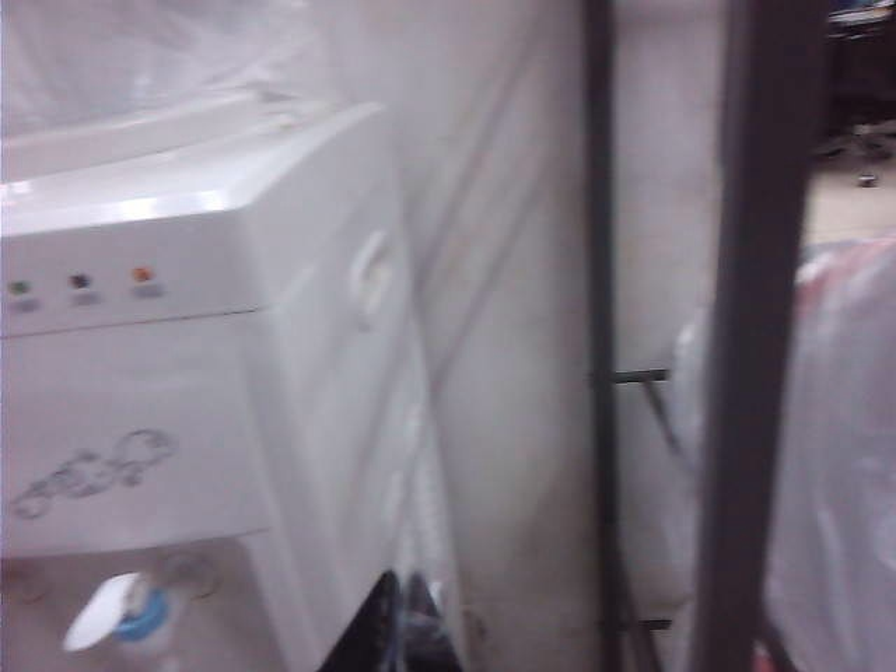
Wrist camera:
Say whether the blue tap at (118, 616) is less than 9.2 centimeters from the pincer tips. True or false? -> False
